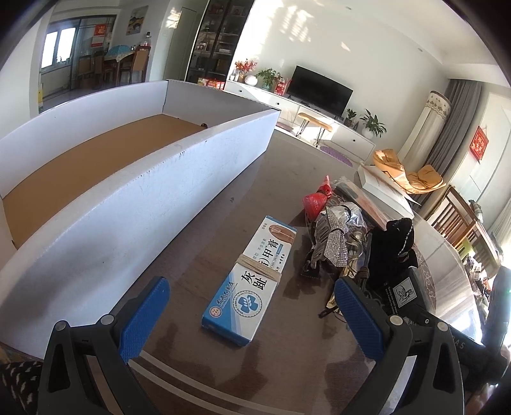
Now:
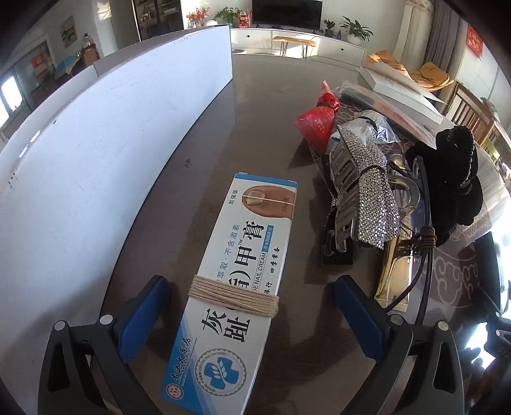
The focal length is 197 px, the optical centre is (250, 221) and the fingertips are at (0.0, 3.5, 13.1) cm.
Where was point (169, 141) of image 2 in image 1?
[225, 181]
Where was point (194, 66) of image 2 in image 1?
[253, 140]
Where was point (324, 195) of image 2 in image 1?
[307, 244]
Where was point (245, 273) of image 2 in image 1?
[267, 260]
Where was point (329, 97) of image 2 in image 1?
[327, 188]
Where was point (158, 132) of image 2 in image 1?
[225, 173]
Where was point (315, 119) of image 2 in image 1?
[314, 200]
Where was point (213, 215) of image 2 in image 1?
[246, 233]
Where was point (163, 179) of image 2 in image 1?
[215, 203]
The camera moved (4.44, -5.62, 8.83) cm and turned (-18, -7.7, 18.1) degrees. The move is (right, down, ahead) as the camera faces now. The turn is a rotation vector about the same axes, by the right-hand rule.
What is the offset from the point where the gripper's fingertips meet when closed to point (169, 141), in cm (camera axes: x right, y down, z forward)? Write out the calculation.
Match in image 1: (225, 181)
Lens distortion: too large to triangulate
Depth ≈ 15.8 cm
Right of the camera ≈ -7.3 cm
Down from the camera ≈ -7.3 cm
From the fingertips = (right, down, depth) - fingertips = (-7.3, -7.3, 15.8) - (0.0, 3.5, 13.1) = (-7.3, -10.8, 2.7) cm
Is that point where the fingertips would close? no
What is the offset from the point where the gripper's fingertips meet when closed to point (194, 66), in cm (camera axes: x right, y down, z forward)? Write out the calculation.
Match in image 1: (253, 140)
Lens distortion: too large to triangulate
Depth ≈ 14.8 cm
Right of the camera ≈ -5.7 cm
Down from the camera ≈ -15.8 cm
From the fingertips = (right, down, depth) - fingertips = (-5.7, -15.8, 14.8) - (0.0, 3.5, 13.1) = (-5.7, -19.3, 1.7) cm
Is that point where the fingertips would close? no
